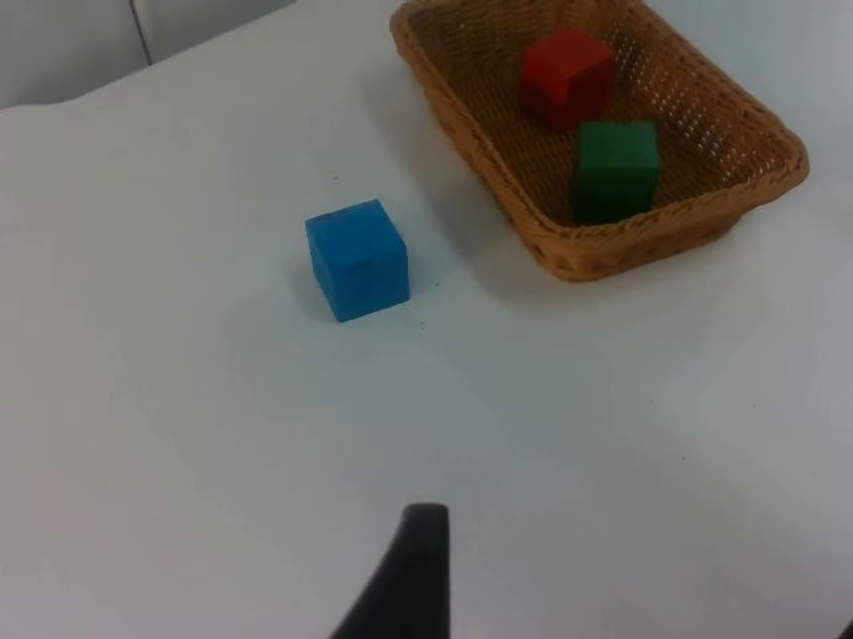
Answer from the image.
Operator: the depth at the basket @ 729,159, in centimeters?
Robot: 57.0 centimeters.
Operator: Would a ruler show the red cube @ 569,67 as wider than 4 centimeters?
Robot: Yep.
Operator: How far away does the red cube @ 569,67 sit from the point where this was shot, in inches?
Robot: 23.3 inches.
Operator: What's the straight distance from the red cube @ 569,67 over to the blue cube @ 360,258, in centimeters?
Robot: 22.9 centimeters.
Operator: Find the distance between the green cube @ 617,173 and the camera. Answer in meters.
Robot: 0.522 meters.
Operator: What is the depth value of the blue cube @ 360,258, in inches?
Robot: 19.2 inches.
